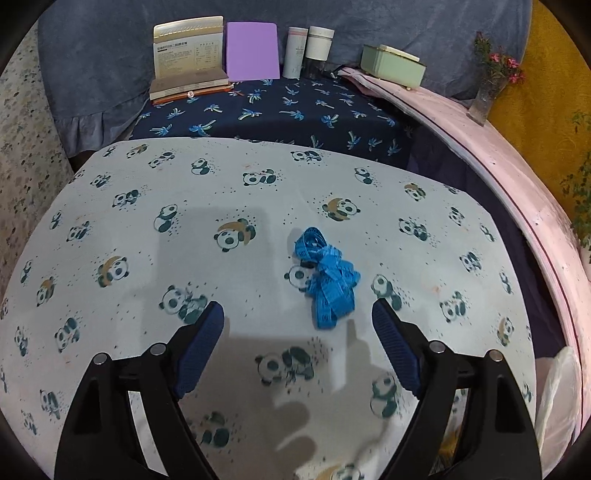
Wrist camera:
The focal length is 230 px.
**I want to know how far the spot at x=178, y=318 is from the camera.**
5.3 inches

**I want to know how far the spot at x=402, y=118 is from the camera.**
20.1 inches

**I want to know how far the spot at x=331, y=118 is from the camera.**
16.9 inches

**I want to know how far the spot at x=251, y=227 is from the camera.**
7.4 inches

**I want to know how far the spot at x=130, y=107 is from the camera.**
18.0 inches

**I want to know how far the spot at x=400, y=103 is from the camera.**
18.2 inches

